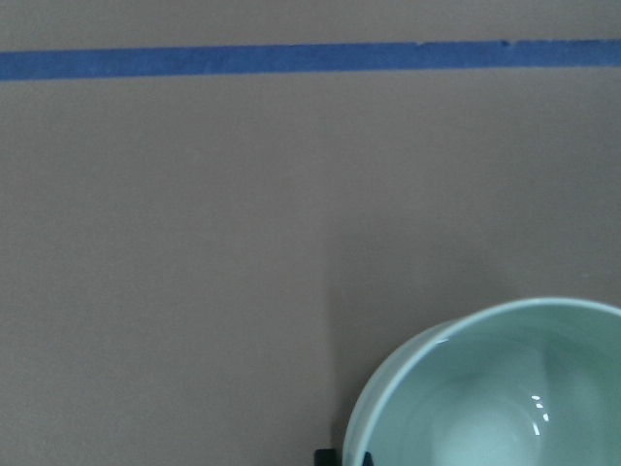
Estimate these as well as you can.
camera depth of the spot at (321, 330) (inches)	6.2
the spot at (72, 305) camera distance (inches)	6.0
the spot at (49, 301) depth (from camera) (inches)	6.0
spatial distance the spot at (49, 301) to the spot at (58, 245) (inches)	0.8
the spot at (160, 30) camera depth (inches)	6.1
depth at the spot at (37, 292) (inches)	6.0
